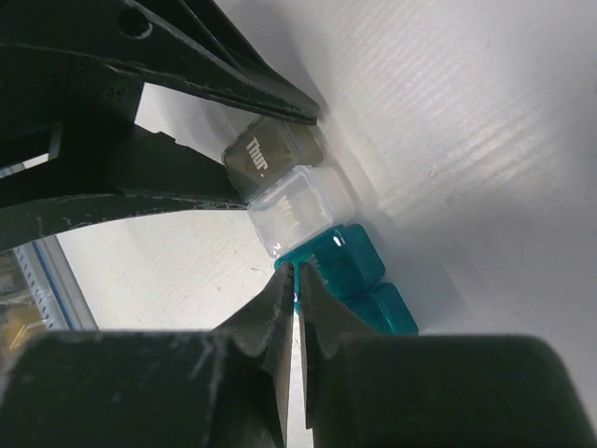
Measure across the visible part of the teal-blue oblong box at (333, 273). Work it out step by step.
Real span ≈ 2.8 cm
Endpoints: (314, 238), (347, 298)
Span in pixels = sqrt((347 - 314)^2 + (298 - 238)^2) = 68 px
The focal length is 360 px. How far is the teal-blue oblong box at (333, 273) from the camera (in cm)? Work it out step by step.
Distance = focal length * real span / span in pixels = 360 * 2.8 / 68 = 14.8 cm
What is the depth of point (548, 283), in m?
0.125
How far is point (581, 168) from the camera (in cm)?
11.5
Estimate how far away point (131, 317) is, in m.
0.290
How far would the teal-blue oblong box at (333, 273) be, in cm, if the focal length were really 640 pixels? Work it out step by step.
Distance = focal length * real span / span in pixels = 640 * 2.8 / 68 = 26.4 cm
